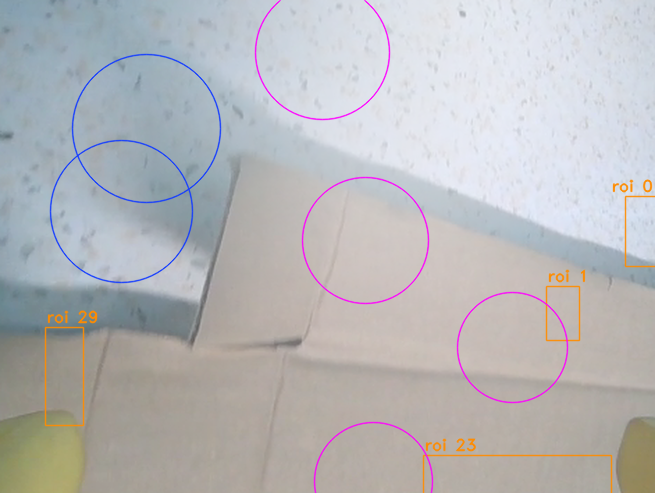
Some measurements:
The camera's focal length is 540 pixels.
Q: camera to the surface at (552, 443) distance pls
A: About 24.1 cm.
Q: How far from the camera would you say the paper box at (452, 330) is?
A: About 19.5 cm.
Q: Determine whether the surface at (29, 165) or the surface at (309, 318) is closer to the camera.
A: The surface at (29, 165).
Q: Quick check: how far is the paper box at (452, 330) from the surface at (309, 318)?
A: About 6.5 cm.
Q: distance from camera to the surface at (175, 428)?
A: About 13.8 cm.
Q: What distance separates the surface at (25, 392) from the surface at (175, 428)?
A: About 3.6 cm.
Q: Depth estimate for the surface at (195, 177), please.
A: About 14.7 cm.
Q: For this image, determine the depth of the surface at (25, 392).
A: About 11.9 cm.
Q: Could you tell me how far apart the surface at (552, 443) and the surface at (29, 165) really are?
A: About 23.2 cm.
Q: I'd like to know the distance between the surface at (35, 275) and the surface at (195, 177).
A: About 4.6 cm.
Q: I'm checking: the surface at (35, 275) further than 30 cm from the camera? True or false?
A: False.
